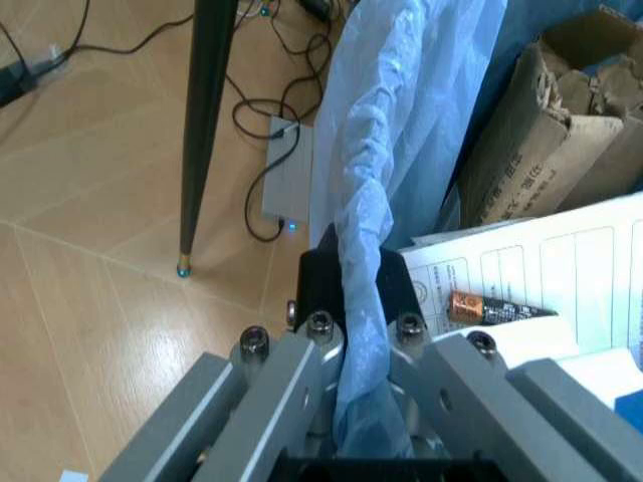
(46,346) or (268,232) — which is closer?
(46,346)

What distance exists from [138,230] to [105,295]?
0.446 ft

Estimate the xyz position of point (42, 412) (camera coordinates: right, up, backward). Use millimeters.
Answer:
(-554, -248, -648)

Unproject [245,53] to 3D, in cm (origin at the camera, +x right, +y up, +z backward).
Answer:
(-24.1, 47.6, -106.1)

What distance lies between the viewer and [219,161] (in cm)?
92.3

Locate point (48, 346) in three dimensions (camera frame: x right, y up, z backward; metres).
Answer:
(-0.571, -0.158, -0.681)

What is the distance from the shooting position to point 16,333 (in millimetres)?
671

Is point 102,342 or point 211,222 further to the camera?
point 211,222

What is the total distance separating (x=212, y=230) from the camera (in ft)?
2.823

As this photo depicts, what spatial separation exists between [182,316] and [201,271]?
0.311 ft

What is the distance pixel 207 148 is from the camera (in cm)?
48.5

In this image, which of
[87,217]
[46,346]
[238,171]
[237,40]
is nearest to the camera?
[46,346]

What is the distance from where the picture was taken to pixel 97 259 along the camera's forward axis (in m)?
0.756

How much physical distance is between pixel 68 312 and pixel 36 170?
0.941 ft

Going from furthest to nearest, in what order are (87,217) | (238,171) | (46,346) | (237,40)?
1. (237,40)
2. (238,171)
3. (87,217)
4. (46,346)

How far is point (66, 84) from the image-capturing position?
85.6 centimetres

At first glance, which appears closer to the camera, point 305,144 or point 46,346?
point 46,346

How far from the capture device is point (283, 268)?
89.0 cm

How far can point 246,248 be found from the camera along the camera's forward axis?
0.874m

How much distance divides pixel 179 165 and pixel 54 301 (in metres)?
0.369

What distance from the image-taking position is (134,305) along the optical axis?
75.3 centimetres

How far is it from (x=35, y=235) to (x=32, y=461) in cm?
35.9

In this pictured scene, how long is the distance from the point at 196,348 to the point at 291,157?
472 millimetres
